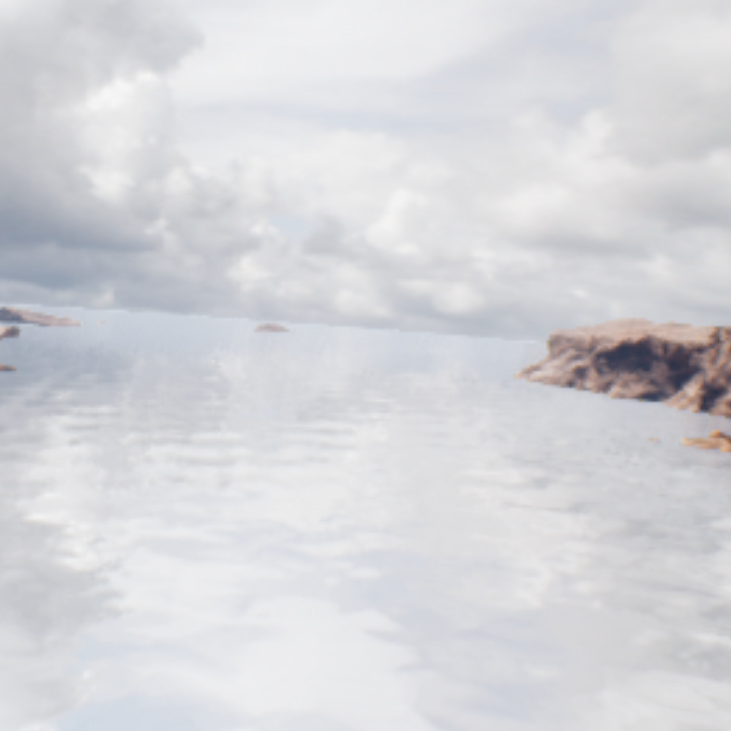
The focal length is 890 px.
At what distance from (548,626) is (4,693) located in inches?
1111

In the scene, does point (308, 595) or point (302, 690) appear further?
point (308, 595)

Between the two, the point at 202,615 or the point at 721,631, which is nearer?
the point at 202,615

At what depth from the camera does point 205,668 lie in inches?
1577

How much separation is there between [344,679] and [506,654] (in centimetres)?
925

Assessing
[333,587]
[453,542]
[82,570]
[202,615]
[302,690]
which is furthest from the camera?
[453,542]

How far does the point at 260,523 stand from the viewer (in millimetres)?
64870

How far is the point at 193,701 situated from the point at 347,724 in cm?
584

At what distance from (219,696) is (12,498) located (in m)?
32.1

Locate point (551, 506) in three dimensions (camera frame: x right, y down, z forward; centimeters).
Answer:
(1387, 1087, 8197)

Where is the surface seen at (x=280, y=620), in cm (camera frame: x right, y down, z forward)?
(-474, 1227, 4675)

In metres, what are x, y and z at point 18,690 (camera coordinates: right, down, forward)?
(-13.72, 12.60, 35.17)

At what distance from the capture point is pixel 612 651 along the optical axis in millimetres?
49569

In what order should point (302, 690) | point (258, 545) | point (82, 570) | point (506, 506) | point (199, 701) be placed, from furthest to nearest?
1. point (506, 506)
2. point (258, 545)
3. point (82, 570)
4. point (302, 690)
5. point (199, 701)

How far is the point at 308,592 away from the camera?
51.6 metres

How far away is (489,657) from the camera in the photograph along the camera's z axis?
4639 centimetres

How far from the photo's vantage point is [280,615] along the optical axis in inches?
1870

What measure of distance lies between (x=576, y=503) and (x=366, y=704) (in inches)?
1896

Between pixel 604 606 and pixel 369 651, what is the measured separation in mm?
17063

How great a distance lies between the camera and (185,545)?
57.3 meters

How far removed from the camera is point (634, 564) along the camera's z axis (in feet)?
218

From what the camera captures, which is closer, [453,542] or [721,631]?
[721,631]

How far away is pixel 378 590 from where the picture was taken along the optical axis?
53818 mm
